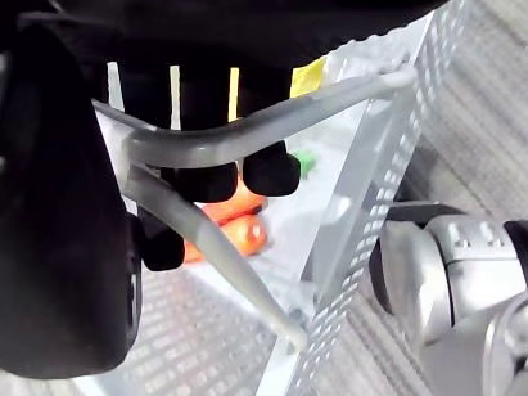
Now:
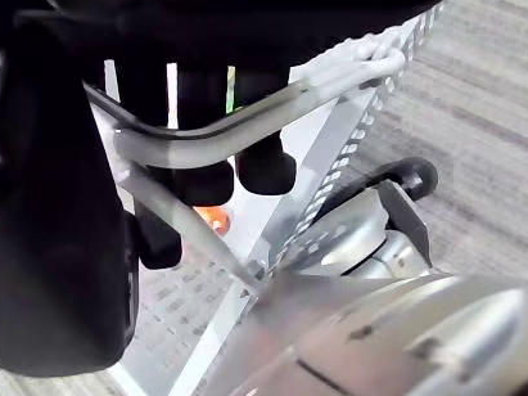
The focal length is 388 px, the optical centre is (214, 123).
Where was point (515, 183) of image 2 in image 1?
out of view
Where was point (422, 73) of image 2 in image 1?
out of view
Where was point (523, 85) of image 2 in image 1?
out of view
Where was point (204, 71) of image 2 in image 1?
on the gripper
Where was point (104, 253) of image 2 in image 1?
on the gripper
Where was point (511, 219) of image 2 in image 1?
out of view
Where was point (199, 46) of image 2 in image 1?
on the gripper
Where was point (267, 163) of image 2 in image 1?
on the gripper
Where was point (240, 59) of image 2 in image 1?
on the gripper
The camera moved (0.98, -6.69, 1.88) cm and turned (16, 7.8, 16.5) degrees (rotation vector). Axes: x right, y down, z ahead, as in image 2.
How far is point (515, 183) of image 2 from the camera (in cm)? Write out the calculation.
In image 1: out of view, so can't triangulate
Depth ~ 52.6 cm
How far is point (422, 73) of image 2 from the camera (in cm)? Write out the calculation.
In image 1: out of view, so can't triangulate
Depth ~ 59.2 cm
